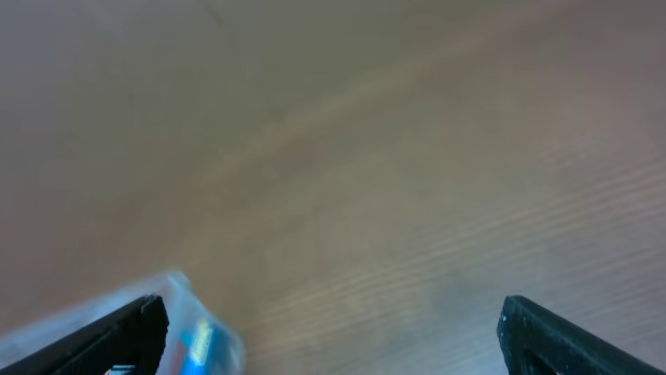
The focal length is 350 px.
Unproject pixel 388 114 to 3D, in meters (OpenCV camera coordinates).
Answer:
(0.078, -0.102, 0.493)

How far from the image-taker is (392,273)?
1.011 feet

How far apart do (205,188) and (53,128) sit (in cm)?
27.7

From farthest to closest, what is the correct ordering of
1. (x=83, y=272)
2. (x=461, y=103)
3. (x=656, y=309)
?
(x=83, y=272)
(x=461, y=103)
(x=656, y=309)

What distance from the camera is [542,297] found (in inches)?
9.46

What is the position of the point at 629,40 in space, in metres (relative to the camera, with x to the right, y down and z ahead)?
(0.323, -0.160, 0.381)

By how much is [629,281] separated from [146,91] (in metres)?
0.638

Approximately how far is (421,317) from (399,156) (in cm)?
20.3

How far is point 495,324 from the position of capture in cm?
24.2

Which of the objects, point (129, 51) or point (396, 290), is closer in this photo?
point (396, 290)

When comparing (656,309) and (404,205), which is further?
(404,205)

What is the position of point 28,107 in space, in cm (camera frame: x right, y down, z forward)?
(-49.4, -13.0, 55.5)

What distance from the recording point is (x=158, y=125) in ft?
1.973

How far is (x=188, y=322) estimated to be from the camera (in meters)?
0.248

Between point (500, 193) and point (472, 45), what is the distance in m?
0.306

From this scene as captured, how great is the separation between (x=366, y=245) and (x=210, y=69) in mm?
397

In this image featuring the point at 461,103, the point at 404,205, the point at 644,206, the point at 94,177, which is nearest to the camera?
the point at 644,206

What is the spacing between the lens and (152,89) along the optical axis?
1.847 feet

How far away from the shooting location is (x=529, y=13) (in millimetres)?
516

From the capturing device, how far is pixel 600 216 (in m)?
0.262

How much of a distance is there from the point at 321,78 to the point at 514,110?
0.313m

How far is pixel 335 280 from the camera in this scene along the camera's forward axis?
330 mm

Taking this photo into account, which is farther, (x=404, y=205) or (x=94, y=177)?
(x=94, y=177)
